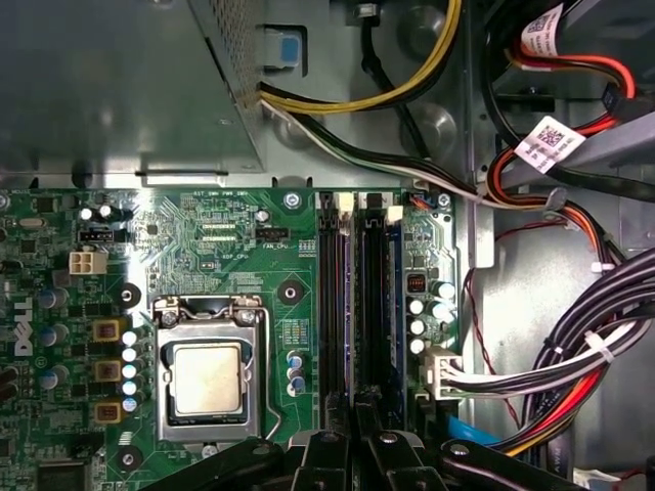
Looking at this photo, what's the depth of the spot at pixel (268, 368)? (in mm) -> 187 millimeters.
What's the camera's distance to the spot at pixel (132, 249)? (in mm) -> 187 millimeters.
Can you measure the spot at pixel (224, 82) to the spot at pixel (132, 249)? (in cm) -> 11.8 centimeters.
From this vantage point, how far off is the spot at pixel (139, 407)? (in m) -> 0.185 meters.
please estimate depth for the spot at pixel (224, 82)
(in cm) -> 9.7 centimeters.
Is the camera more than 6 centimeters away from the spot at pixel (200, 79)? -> Yes.
